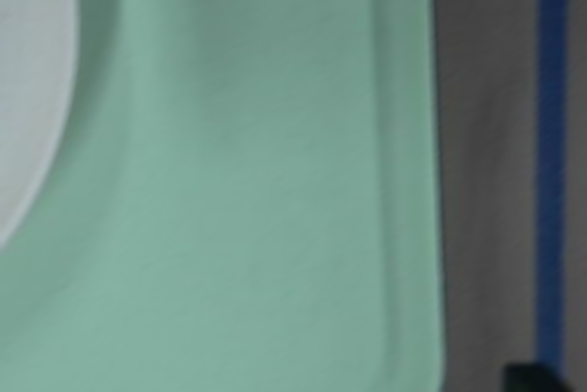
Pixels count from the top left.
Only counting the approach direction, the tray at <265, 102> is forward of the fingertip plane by eleven centimetres.
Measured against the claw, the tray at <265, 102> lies right.
